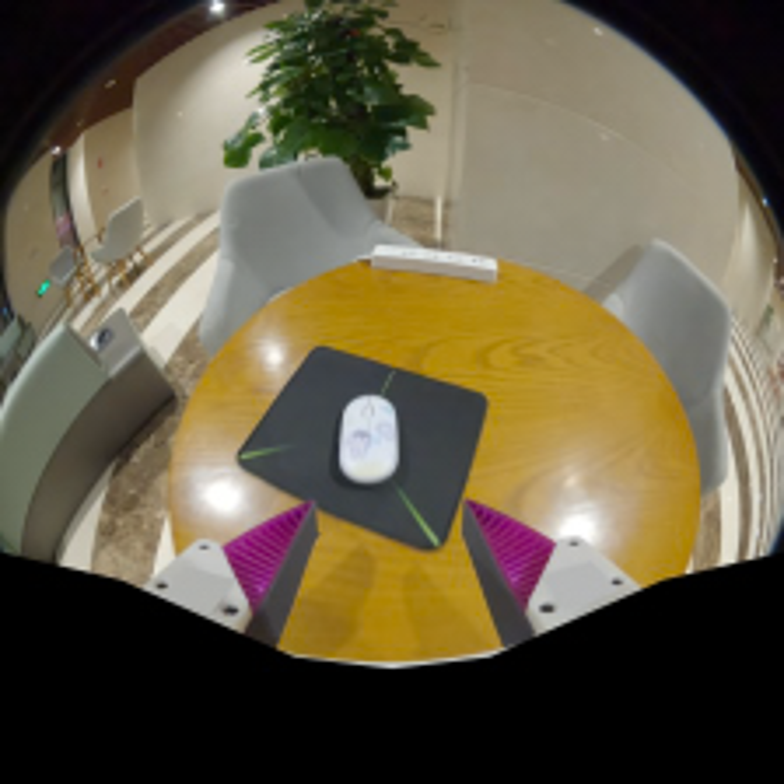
Operator: Measure the width of the white computer mouse at column 369, row 428 from the image. Roughly is fine.
Robot: roughly 57 millimeters
Operator: Can you tell how far the white computer mouse at column 369, row 428 is from the camera? Roughly is fine.
Robot: Close to 315 millimeters.
